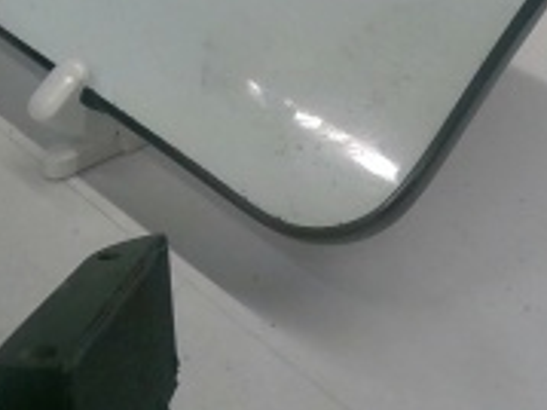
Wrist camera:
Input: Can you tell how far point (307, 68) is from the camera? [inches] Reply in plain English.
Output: From the viewpoint of this photo, point (307, 68) is 7.6 inches away.
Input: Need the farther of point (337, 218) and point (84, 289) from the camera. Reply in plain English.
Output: Checking point (337, 218) against point (84, 289), the farther from the camera turns out to be point (337, 218).
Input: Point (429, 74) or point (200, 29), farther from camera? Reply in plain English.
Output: Between point (429, 74) and point (200, 29), the object deeper in the scene is point (200, 29).
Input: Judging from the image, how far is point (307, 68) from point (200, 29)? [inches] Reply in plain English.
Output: Going straight from point (307, 68) to point (200, 29) covers 1.6 inches.
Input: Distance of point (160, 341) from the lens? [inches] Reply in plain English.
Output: The distance from the camera to point (160, 341) is 3.8 inches.
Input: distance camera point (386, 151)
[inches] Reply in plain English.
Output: Point (386, 151) sits 6.9 inches from the camera.
